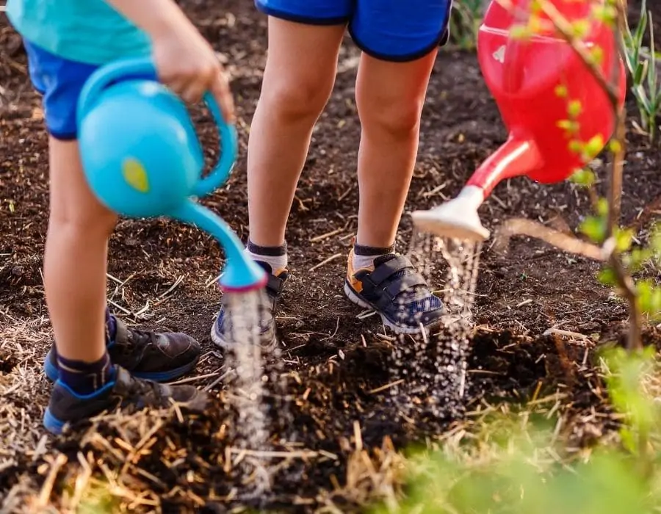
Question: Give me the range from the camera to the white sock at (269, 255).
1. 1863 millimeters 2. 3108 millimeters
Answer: 1.

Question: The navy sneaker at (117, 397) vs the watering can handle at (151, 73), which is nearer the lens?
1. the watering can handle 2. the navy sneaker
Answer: 1.

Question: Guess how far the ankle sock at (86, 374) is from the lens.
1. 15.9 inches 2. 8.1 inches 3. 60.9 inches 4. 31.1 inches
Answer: 3.

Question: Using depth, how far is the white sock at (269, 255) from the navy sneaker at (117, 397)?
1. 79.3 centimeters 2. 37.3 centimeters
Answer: 2.

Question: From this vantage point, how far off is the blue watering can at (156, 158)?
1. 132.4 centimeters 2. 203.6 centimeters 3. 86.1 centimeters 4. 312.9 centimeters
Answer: 1.

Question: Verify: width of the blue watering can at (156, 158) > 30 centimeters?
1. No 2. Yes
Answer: 1.

